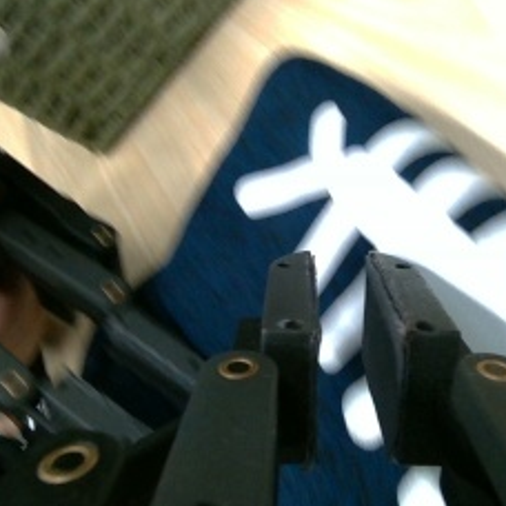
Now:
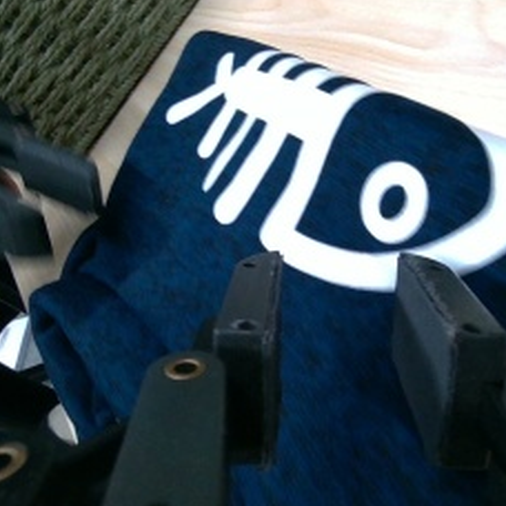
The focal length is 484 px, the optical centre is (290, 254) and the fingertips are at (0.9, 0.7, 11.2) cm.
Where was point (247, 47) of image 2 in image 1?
[367, 108]
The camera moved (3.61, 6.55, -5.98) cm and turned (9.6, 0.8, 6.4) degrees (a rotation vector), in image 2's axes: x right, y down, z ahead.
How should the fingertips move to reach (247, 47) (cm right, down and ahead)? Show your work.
In image 1: (367, 108)
Lens distortion: small
Corrected for the turn = (367, 108) rotated by (-9.6, -0.8, -6.4) degrees = (346, 186)
Shift in y = 186 - 47 = 139 px
Pixels from centre = 186 - 254 = -68 px
Depth = (focal length * move down - pixels from centre * move ahead) / shift = (484 * 6.55 - (-68) * (-5.98)) / 139 = (3170.2 - 406.64) / 139 = 2763.56 / 139 = 19.9 cm
Right of the camera = (x - centre x) * depth / focal length = (247 - 290) * 19.9 / 484 = -1.8 cm
Down from the camera = (y - centre y) * depth / focal length = (47 - 254) * 19.9 / 484 = -8.5 cm
From the fingertips = (right, down, depth) - fingertips = (-1.8, -8.5, 19.9) - (0.9, 0.7, 11.2) = (-2.7, -9.2, 8.7) cm
Between the fingers? no
